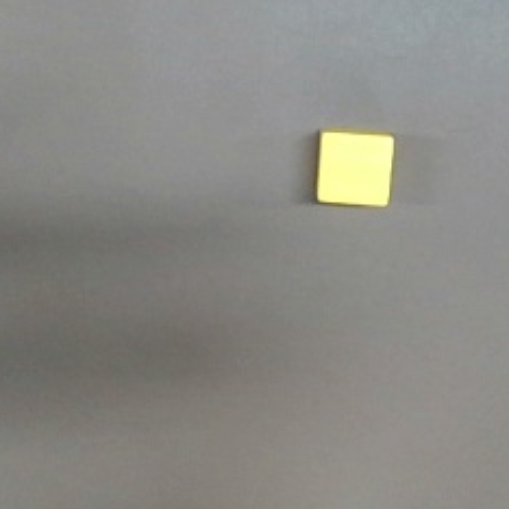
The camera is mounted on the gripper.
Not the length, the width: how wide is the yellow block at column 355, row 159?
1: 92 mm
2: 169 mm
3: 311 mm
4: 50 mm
4
